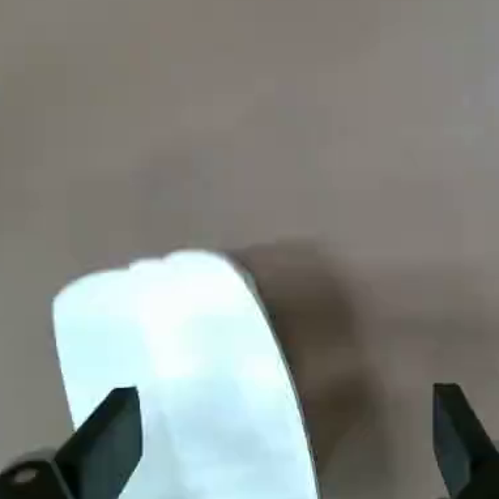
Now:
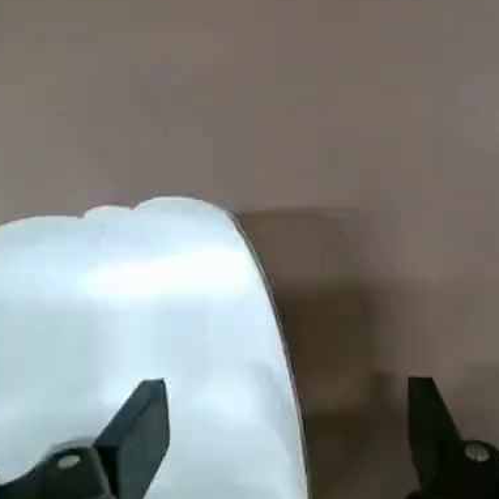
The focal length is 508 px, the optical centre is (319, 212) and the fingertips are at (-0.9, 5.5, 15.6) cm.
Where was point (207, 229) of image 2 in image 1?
[216, 271]
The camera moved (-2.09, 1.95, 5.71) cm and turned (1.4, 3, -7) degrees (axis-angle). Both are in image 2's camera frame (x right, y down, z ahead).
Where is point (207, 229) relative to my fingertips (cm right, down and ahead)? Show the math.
Same point in image 1: (216, 271)
Lens distortion: small
Corrected for the turn = (216, 271) rotated by (-1.4, -3, 7) degrees = (180, 270)
Parallax in y = 270 - 229 = 41 px
Pixels from centre = 270 - 212 = 58 px
Depth = (focal length × move down - pixels from centre × move ahead) / parallax = (508 × 1.95 - 58 × 5.71) / 41 = (990.6 - 331.18) / 41 = 659.42 / 41 = 16.1 cm
Right of the camera = (x - centre x) × depth / focal length = (207 - 319) × 16.1 / 508 = -3.5 cm
Down from the camera = (y - centre y) × depth / focal length = (229 - 212) × 16.1 / 508 = 0.5 cm
Offset = (right, down, depth) - fingertips = (-3.5, 0.5, 16.1) - (-0.9, 5.5, 15.6) = (-2.6, -5.0, 0.5) cm
Would closing now pinch that exact spot? no
